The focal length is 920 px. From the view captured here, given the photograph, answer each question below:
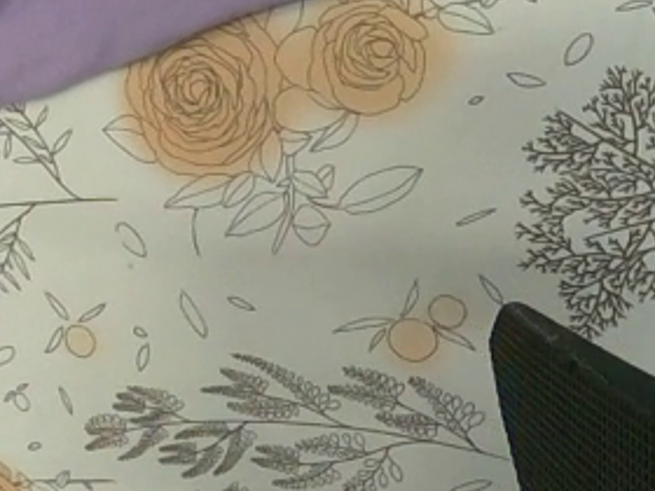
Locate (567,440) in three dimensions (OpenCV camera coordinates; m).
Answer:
(0.030, 0.025, 0.120)

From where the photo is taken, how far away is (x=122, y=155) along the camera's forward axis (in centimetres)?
22.7

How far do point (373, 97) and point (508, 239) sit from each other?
0.143 feet

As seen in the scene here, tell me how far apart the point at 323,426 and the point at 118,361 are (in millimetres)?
57

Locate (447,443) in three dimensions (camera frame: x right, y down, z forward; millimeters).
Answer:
(28, 47, 223)

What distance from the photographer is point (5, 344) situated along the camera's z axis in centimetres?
24.9

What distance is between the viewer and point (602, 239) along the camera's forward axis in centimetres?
20.3

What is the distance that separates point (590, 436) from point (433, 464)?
0.117 m

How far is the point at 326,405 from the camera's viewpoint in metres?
0.229

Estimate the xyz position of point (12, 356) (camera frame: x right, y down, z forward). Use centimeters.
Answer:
(-8.7, 3.1, 24.9)

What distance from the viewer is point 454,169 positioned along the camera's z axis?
0.680 ft

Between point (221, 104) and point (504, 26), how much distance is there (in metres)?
0.067

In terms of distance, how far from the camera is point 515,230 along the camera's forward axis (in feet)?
0.680

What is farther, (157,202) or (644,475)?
(157,202)

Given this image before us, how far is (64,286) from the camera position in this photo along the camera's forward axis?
0.787ft

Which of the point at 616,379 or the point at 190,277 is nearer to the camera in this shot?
the point at 616,379

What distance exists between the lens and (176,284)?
23.1 cm

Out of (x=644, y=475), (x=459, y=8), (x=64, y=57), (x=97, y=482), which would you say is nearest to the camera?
(x=644, y=475)

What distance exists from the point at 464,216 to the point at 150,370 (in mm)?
91

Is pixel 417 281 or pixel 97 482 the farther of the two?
pixel 97 482

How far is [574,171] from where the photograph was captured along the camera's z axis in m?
0.201

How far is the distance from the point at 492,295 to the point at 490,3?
0.211 feet

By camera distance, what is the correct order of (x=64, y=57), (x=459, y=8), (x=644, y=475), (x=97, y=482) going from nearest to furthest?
(x=644, y=475) → (x=459, y=8) → (x=64, y=57) → (x=97, y=482)
